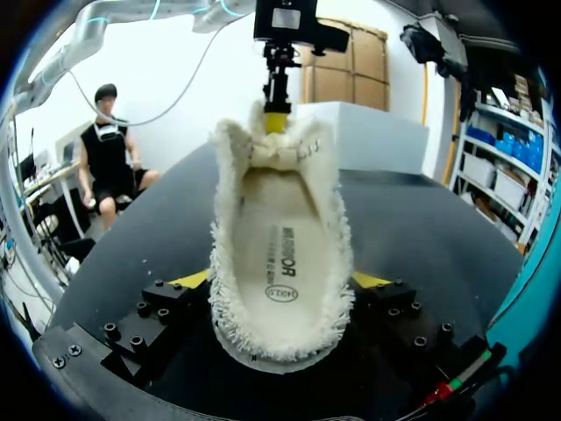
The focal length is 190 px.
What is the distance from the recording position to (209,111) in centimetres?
132.0

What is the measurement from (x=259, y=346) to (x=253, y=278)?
1.92 inches

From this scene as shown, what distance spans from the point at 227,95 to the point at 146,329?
1.60m

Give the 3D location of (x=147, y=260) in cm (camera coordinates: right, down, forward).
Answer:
(-11.8, 4.6, 13.0)

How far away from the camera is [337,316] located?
2.76 inches

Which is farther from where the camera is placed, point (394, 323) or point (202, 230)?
point (202, 230)

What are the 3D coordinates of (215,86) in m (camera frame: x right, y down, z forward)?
(-0.536, -0.994, 1.218)

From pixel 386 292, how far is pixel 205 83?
5.543 ft

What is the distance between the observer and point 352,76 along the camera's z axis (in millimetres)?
1167

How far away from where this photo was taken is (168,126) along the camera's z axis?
133.6cm

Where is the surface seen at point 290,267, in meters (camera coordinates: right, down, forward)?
(0.006, 0.038, 0.116)

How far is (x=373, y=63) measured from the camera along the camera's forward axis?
1109 mm

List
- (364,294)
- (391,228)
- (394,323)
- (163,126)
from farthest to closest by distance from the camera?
(163,126) → (391,228) → (364,294) → (394,323)

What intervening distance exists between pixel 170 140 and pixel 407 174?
1.75 metres

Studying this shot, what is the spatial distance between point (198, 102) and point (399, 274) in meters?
1.68

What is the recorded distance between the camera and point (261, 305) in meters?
0.09

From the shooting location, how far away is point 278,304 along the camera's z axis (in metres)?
0.09

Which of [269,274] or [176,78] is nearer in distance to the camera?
[269,274]

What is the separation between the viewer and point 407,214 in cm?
21.8

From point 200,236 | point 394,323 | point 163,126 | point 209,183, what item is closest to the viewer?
point 394,323

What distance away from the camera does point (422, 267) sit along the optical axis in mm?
131

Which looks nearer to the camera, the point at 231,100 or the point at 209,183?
the point at 209,183

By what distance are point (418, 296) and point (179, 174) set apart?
40.4 centimetres
